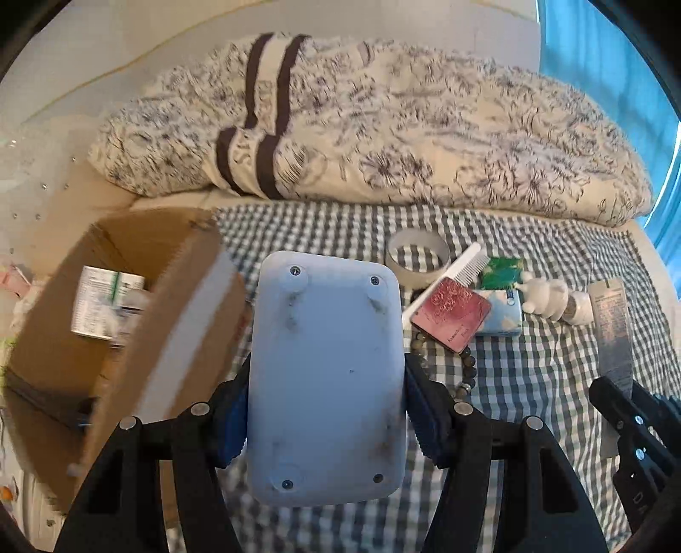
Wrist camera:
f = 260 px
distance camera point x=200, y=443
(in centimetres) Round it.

6 centimetres

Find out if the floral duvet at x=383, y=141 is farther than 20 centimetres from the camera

yes

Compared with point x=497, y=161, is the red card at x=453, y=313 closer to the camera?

yes

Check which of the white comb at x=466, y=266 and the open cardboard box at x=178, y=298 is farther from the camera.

the white comb

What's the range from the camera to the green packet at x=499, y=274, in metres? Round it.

0.28 metres

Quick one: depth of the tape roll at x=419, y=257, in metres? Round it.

0.33 metres

